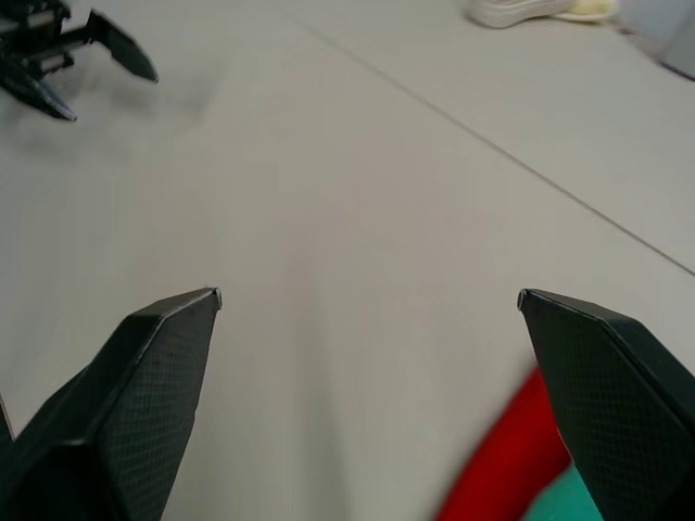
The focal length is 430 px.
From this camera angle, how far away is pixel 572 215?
0.316 meters

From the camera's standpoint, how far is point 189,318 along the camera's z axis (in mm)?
84

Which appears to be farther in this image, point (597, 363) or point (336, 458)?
point (336, 458)

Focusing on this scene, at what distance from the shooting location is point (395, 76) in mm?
421

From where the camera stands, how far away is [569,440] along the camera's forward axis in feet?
0.261

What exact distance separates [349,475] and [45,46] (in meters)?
0.353

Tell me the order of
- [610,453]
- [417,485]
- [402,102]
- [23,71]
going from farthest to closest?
1. [402,102]
2. [23,71]
3. [417,485]
4. [610,453]

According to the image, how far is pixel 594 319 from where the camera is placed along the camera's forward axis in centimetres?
7.3

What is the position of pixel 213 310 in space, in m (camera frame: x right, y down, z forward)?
(-0.032, 0.012, 0.101)

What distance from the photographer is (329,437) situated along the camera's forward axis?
0.201 metres

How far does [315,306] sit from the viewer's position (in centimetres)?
24.4

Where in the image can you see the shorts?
(556, 506)

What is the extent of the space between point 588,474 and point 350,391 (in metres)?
0.152

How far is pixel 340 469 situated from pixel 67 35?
1.156 feet

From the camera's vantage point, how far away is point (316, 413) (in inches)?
8.16

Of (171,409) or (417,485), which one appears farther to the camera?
(417,485)

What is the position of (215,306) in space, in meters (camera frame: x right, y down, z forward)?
(-0.032, 0.012, 0.103)

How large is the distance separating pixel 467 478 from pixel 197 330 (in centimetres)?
15.4
